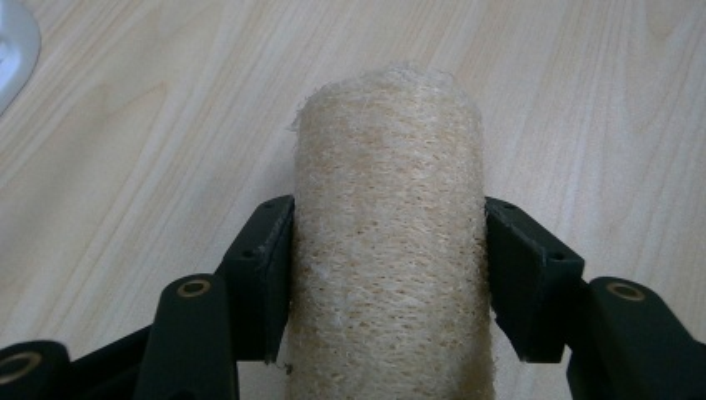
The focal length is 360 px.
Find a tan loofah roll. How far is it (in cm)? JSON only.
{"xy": [390, 337], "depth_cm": 6.4}
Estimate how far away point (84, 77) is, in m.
0.138
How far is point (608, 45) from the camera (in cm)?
14.0
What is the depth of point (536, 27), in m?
0.143
